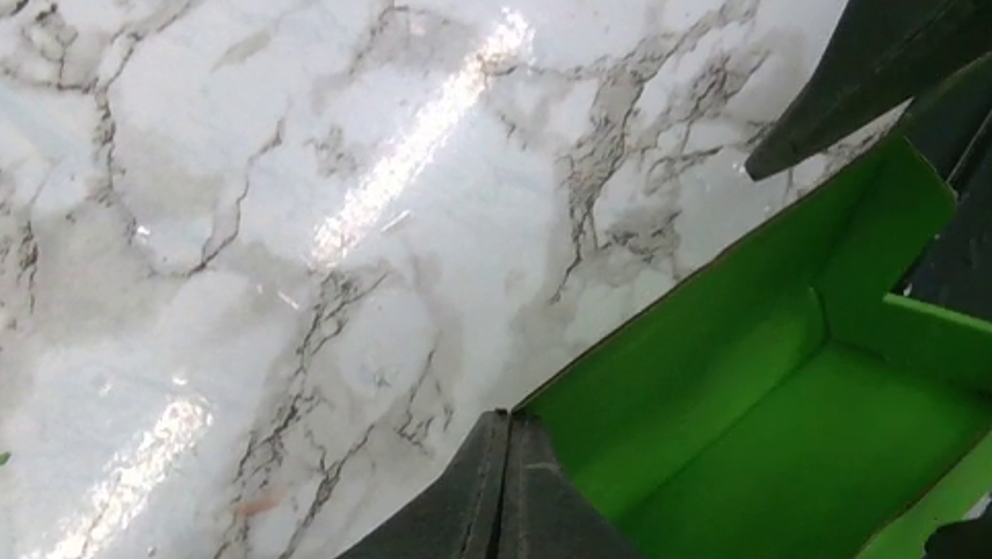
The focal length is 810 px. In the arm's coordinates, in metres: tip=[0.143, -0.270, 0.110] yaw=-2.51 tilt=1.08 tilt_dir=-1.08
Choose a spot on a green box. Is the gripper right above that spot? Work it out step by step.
Green box: at (791, 418)
Going straight down, the gripper lands at: (446, 450)
Offset right in the image ≈ 0.100 m
Offset up in the image ≈ 0.010 m
Image right, in the arm's axes = (cos(yaw), sin(yaw)) = (cos(-2.51), sin(-2.51)) = (-0.807, -0.590)
Image up, in the arm's axes = (-sin(yaw), cos(yaw)) = (0.590, -0.807)
Move = offset right × image right + offset up × image up = 0.100 × (-0.807, -0.590) + 0.010 × (0.590, -0.807) = (-0.075, -0.067) m
New position = tip + move = (0.143, -0.270) + (-0.075, -0.067) = (0.068, -0.337) m
Distance to move = √((-0.075)² + (-0.067)²) = 0.101 m
Lined up (within 0.02 m)? 0.101 ≥ 0.02, so no
